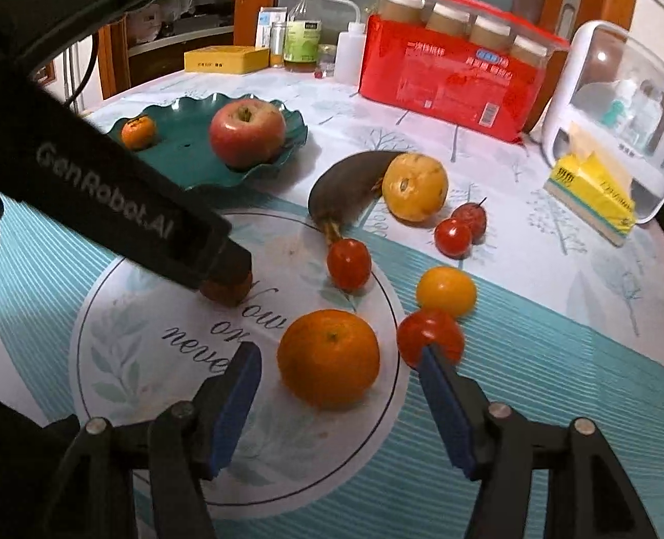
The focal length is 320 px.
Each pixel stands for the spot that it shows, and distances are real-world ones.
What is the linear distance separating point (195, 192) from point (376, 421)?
8.61 inches

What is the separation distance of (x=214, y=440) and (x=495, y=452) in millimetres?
68

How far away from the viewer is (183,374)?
142 mm

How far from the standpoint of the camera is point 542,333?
0.598ft

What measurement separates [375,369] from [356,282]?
6.0 centimetres

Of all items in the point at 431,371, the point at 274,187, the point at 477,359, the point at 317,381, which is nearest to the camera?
the point at 431,371

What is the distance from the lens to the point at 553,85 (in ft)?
1.37

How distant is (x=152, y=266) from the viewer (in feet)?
0.21

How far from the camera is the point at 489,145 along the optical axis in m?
0.41

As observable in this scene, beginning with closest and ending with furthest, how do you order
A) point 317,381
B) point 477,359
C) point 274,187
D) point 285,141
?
point 317,381 → point 477,359 → point 274,187 → point 285,141

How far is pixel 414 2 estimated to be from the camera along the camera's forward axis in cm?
31.6

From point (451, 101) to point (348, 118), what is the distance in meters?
0.18

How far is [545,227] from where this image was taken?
0.901ft

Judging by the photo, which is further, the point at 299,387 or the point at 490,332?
the point at 490,332

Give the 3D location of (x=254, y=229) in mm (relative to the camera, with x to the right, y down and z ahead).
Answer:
(-56, -28, 219)

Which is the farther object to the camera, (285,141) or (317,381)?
(285,141)

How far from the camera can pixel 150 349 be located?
0.483 ft

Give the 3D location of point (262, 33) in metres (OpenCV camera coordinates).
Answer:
(-0.167, -0.556, 0.572)

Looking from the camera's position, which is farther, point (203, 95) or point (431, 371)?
point (203, 95)

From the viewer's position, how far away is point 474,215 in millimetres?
223

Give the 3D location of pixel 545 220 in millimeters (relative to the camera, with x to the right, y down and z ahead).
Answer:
(236, -54, 286)

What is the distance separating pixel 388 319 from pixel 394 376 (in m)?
0.04

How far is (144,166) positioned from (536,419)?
8.27 inches
